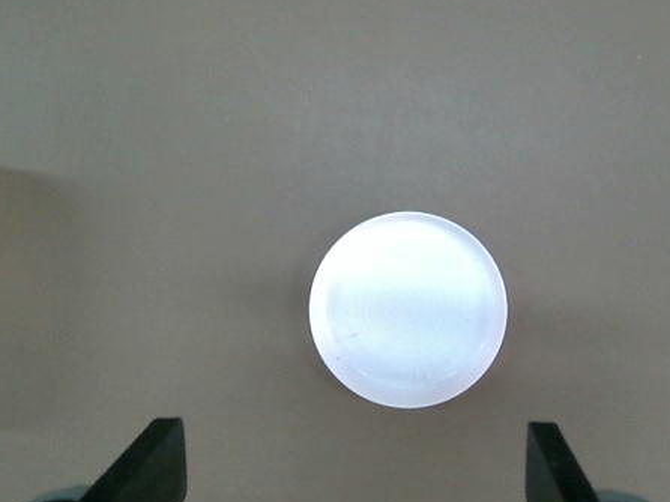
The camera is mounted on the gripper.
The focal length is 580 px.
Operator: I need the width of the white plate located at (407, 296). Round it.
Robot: Approx. 7 in
